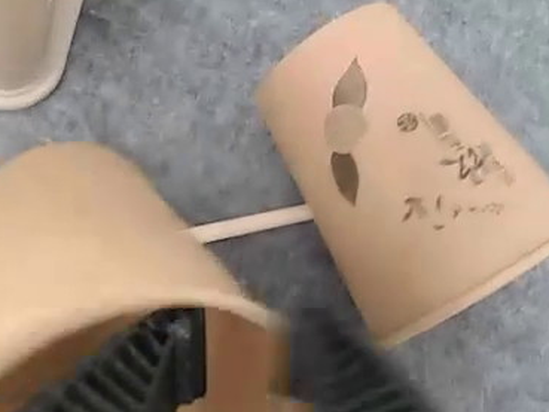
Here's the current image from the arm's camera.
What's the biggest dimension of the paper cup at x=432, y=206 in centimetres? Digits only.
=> 8.4
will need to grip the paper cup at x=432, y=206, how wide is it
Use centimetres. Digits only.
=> 5.5
